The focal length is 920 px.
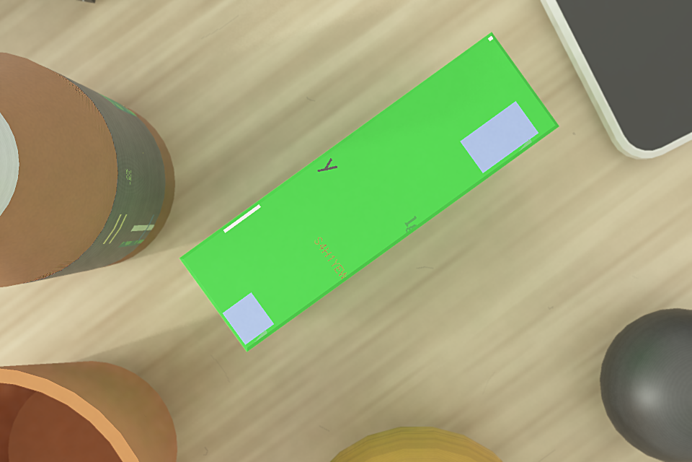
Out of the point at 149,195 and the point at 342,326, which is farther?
the point at 342,326

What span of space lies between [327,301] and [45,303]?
85 millimetres

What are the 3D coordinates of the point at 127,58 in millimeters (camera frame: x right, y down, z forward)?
(-65, -51, 275)

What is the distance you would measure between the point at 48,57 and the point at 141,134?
5.4 cm

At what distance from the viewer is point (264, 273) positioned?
20.4cm

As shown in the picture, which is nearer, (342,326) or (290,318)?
(290,318)

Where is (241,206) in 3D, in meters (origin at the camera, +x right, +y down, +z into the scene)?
(-0.031, -0.007, 0.275)

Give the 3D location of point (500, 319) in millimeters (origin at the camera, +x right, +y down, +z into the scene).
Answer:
(46, 26, 275)

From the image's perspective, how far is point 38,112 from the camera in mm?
184

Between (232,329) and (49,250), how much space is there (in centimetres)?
4.3

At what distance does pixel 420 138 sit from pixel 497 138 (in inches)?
0.67

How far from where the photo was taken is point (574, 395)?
0.28 meters

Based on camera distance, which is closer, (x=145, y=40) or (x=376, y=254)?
(x=376, y=254)

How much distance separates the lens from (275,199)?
20.4 centimetres

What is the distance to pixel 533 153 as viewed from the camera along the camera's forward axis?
0.27m

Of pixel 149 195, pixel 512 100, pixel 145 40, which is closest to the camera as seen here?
pixel 512 100

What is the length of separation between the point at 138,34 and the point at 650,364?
0.17m

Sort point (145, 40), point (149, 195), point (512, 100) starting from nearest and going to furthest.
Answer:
point (512, 100)
point (149, 195)
point (145, 40)

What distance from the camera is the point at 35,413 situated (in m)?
0.27

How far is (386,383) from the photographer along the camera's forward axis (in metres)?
0.28

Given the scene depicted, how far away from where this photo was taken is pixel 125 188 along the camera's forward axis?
0.21 meters

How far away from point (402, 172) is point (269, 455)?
114mm

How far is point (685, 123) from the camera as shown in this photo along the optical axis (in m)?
0.27
